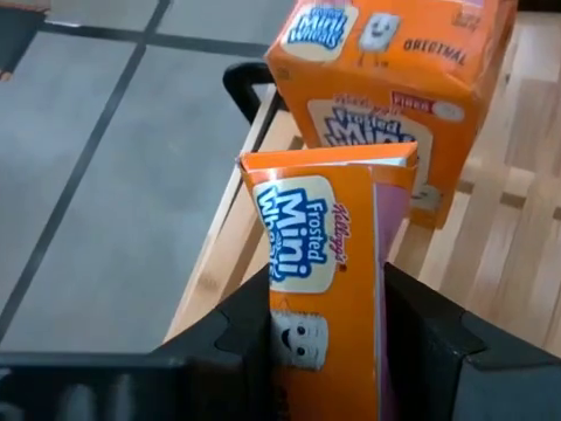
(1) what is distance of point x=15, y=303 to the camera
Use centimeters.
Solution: around 156.4cm
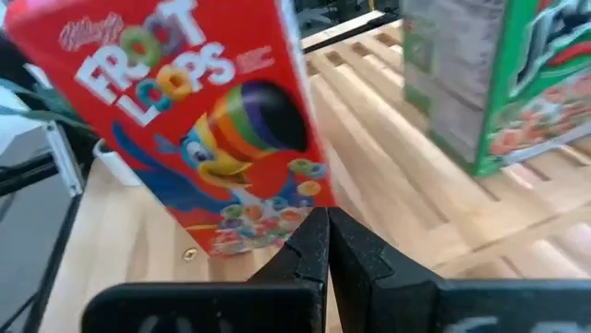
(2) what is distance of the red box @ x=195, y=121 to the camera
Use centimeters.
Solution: around 10.0cm
